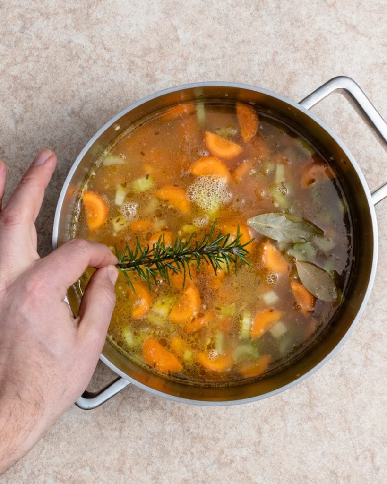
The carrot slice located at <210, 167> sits 527 millimetres from the camera.
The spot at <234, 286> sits 527 millimetres from the camera.
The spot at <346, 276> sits 537 millimetres from the camera.
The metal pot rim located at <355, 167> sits 503 millimetres from the camera.
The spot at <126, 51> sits 560 millimetres from the camera.
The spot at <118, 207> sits 533 millimetres from the camera.
